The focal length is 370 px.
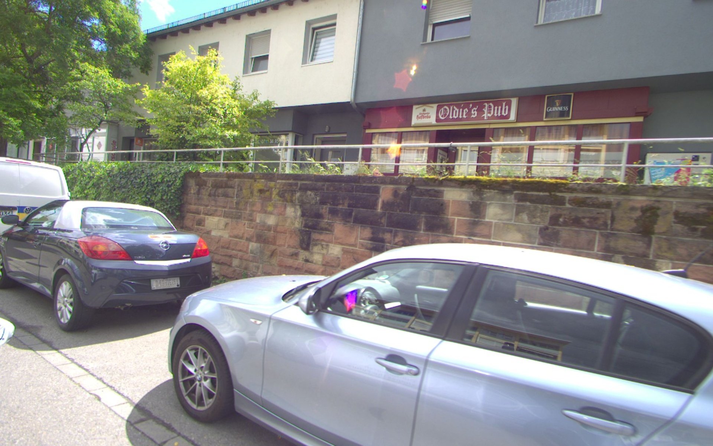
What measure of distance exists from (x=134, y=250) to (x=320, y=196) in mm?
2425

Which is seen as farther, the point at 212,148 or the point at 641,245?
the point at 212,148

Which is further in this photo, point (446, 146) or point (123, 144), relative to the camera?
point (123, 144)

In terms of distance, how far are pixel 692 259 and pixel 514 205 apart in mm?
1511

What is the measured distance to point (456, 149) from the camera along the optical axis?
445 cm

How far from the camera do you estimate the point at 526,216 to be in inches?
153

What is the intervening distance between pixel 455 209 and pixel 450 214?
0.09m

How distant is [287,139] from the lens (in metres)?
11.7

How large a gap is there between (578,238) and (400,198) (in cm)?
199

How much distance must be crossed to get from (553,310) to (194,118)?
28.1ft

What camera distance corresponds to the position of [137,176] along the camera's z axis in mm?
7782

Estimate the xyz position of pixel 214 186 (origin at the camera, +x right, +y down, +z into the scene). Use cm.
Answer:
(-261, -81, 666)

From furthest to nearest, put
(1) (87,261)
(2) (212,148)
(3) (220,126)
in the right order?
(3) (220,126), (2) (212,148), (1) (87,261)

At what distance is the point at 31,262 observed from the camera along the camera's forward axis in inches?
184

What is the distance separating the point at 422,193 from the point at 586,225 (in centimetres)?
175

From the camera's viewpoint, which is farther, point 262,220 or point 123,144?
point 123,144

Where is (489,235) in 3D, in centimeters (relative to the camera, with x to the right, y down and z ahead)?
(146, 3, 406)

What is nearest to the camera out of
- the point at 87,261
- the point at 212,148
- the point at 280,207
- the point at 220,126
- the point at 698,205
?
the point at 698,205

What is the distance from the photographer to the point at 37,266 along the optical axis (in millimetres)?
4333

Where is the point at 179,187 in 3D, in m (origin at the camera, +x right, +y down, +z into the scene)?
(-3.43, -0.83, 7.05)

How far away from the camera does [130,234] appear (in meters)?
4.23

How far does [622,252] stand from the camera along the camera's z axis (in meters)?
3.40

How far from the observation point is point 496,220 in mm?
4024
